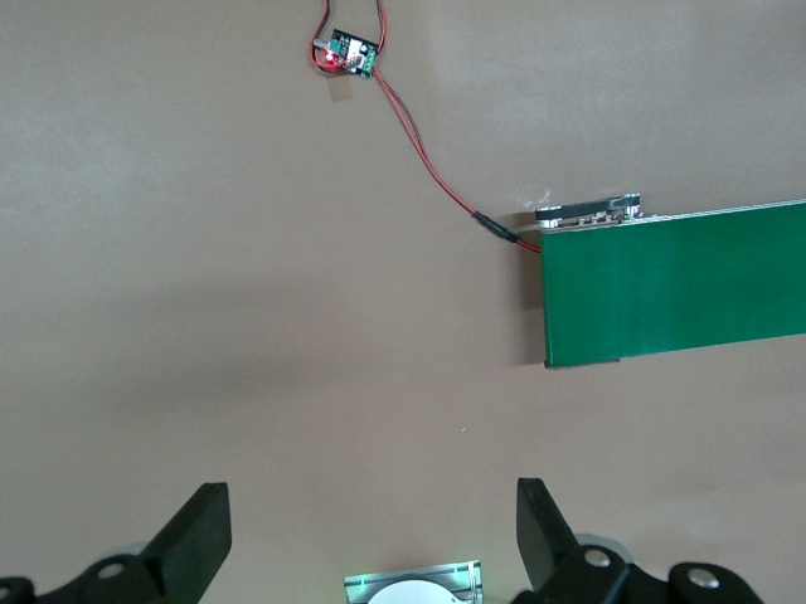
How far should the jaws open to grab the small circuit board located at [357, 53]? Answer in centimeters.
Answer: 3.2
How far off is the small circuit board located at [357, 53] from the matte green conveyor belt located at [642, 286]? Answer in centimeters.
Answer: 39.1
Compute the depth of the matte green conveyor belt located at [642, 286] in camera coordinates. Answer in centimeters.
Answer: 52.2
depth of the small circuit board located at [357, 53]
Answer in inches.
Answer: 20.0
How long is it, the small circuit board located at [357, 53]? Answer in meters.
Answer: 0.052
